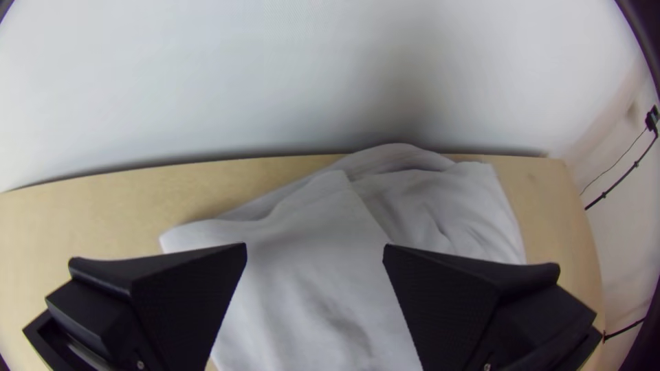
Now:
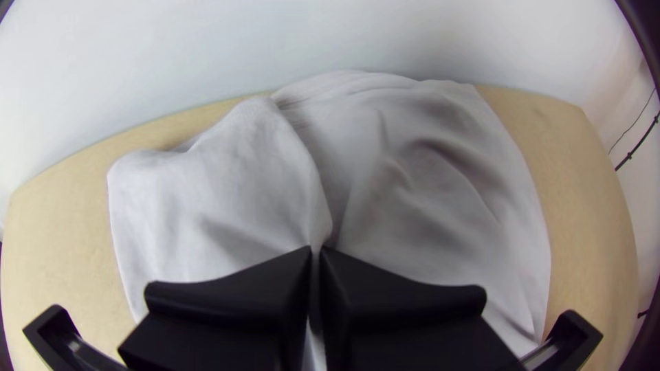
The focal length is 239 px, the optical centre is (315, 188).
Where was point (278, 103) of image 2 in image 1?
[347, 176]
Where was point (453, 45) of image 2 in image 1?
[475, 118]
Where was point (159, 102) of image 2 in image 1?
[203, 138]
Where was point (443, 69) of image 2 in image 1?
[460, 136]
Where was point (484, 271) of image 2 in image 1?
hidden
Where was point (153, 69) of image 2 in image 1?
[208, 106]
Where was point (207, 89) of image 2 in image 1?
[261, 135]
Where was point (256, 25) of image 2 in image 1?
[331, 86]
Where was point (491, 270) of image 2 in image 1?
hidden
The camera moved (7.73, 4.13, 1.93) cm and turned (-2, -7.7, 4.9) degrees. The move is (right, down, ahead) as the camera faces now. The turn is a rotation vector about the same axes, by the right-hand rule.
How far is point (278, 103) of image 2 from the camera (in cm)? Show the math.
In image 1: (347, 176)
Lens distortion: small
Without the rotation = (347, 176) rotated by (2, 7.7, -4.9) degrees = (379, 163)
Shift in x = 379 - 278 = 101 px
Pixels from centre = 379 - 315 = 64 px
Depth = (focal length × move right - pixels from centre × move ahead) / shift = (239 × 7.73 - 64 × 1.93) / 101 = (1847.47 - 123.52) / 101 = 1723.95 / 101 = 17.1 cm
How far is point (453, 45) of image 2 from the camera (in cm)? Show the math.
In image 1: (475, 118)
Lens distortion: too large to triangulate
Depth ≈ 19.7 cm
